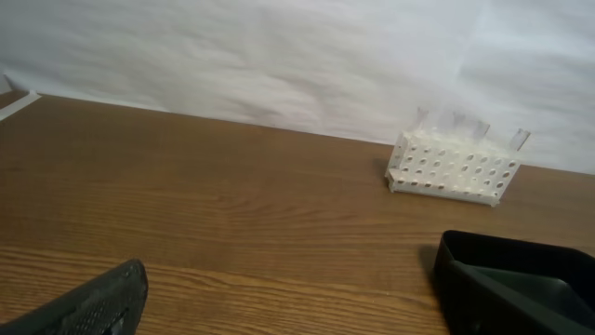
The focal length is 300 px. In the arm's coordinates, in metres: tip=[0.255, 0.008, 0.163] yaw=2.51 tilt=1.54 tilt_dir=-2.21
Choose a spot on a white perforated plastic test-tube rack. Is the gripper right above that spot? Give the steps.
White perforated plastic test-tube rack: pixel (442, 166)
Going straight down, the gripper lands: below the picture
Offset right in the picture ≈ 0.229 m
Offset up in the picture ≈ 0.351 m
Picture right, in the arm's axes = (cos(yaw), sin(yaw)) = (cos(2.51), sin(2.51)) = (-0.807, 0.590)
Picture up, in the arm's axes = (-sin(yaw), cos(yaw)) = (-0.590, -0.807)
Move = offset right × picture right + offset up × picture up = 0.229 × (-0.807, 0.590) + 0.351 × (-0.590, -0.807) = (-0.392, -0.148) m
Target = tip + move = (0.255, 0.008) + (-0.392, -0.148) = (-0.137, -0.140) m
Length of the move = √((-0.392)² + (-0.148)²) = 0.419 m
Lined up (within 0.02 m)? 0.419 ≥ 0.02, so no
